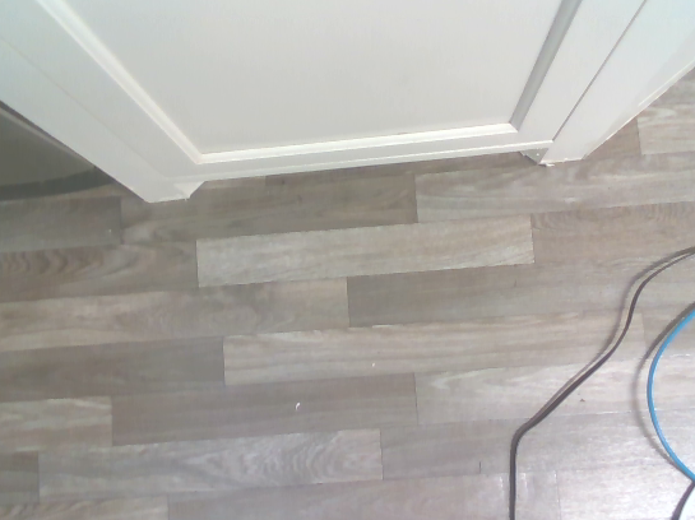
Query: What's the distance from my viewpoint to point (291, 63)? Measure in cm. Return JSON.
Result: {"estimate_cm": 67.1}
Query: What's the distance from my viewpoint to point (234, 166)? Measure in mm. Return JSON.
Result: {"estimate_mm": 923}
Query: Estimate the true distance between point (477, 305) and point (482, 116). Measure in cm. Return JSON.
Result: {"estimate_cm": 26.9}
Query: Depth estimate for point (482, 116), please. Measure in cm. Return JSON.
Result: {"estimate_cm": 85.1}
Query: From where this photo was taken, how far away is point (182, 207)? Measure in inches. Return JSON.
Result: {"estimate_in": 41.0}
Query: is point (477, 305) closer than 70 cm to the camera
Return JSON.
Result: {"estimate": false}
